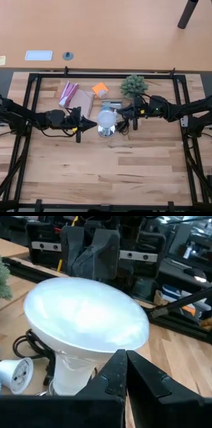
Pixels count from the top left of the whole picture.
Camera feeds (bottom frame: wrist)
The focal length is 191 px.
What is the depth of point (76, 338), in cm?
12.1
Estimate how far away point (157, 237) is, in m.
0.230
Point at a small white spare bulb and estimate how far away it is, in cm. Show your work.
Location: (10, 373)
Endpoints: (8, 360), (9, 388)
Apparent size = √((9 - 8)² + (388 - 360)²) = 28 px
True size ≈ 3.7 cm
Distance = focal length × true size / apparent size = 191 × 3.7 / 28 = 25.2 cm
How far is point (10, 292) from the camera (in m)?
0.345
